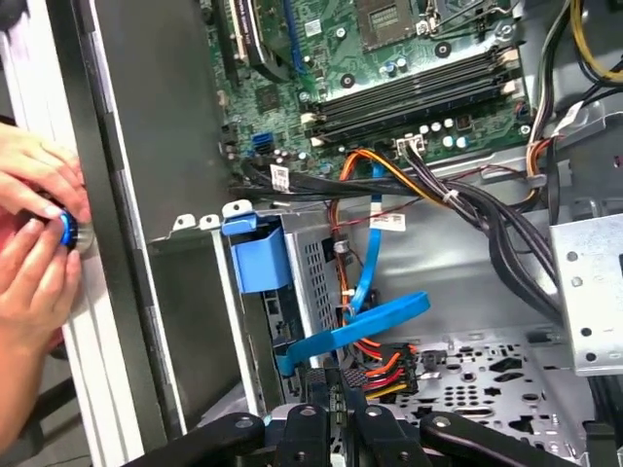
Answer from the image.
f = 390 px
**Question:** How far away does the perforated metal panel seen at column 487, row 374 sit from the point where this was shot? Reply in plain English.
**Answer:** The z-distance from the camera to the perforated metal panel seen at column 487, row 374 is 10.1 inches.

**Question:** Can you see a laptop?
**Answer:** No

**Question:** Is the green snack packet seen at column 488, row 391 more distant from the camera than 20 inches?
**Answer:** The camera can't see the green snack packet from here.

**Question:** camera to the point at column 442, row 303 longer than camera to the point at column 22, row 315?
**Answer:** No

